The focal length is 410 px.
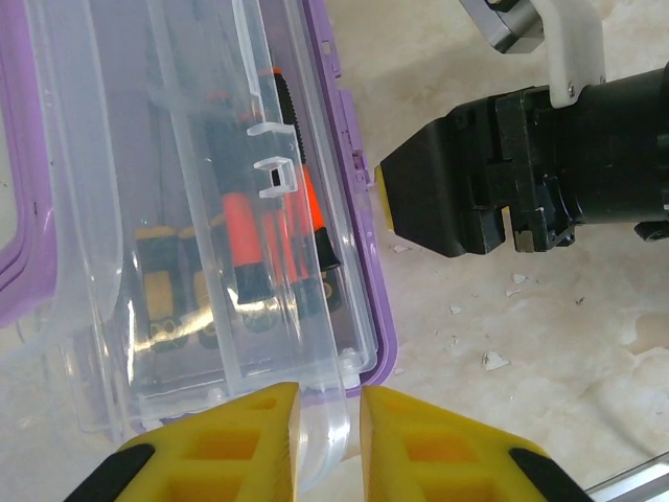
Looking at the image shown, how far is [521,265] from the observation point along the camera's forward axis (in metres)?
0.274

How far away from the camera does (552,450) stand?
0.881ft

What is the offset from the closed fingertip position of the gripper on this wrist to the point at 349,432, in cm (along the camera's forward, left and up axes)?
(17.4, -1.4, -8.2)

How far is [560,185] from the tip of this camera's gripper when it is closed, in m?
0.128

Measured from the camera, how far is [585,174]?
0.153 m

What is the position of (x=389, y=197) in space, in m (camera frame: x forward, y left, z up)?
(0.201, -0.030, 0.028)

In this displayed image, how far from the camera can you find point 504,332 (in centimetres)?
27.2

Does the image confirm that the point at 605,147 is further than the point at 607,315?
No

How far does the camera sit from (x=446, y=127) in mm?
170

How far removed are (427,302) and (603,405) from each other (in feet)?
0.445

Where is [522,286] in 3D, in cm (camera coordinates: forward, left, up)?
(27.3, -13.0, -2.1)

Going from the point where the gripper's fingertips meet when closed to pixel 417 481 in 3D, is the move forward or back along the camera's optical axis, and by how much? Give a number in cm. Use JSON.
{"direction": "back", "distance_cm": 3.8}

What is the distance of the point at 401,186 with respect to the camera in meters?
0.192

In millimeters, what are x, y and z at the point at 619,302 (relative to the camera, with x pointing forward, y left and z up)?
(273, -196, -32)

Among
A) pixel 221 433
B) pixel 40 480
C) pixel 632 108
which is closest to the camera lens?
pixel 221 433

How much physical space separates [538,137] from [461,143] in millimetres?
30

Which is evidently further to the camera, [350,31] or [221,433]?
[350,31]

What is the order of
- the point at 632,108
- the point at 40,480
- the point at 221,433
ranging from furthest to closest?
the point at 40,480 > the point at 632,108 > the point at 221,433

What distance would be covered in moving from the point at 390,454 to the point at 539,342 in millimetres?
249

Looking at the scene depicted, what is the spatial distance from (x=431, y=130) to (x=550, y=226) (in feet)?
0.198

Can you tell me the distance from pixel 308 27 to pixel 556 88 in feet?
0.399

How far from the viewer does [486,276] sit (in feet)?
0.897

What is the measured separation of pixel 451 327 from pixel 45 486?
287mm

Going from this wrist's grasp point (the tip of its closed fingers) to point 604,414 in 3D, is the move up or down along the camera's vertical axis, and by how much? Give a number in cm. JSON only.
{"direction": "down", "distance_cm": 7.2}

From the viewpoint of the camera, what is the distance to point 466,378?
0.271 metres

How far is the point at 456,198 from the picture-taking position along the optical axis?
175 mm
